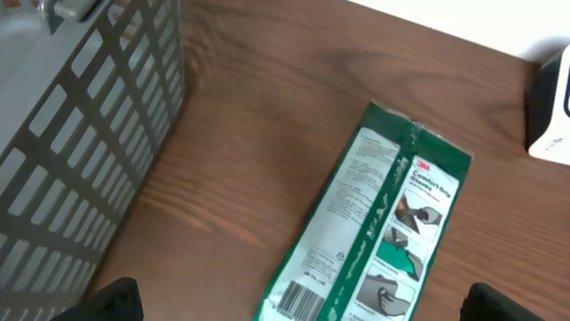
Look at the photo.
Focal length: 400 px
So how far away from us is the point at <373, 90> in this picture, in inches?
19.5 in or so.
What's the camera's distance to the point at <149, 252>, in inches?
Roughly 16.0 in from the viewpoint.
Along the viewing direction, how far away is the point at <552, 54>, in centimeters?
Roughly 50.4 cm.
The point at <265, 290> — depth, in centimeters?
I'd estimate 37.3 cm.
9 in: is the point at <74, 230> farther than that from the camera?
Yes
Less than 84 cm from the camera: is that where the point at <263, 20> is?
Yes
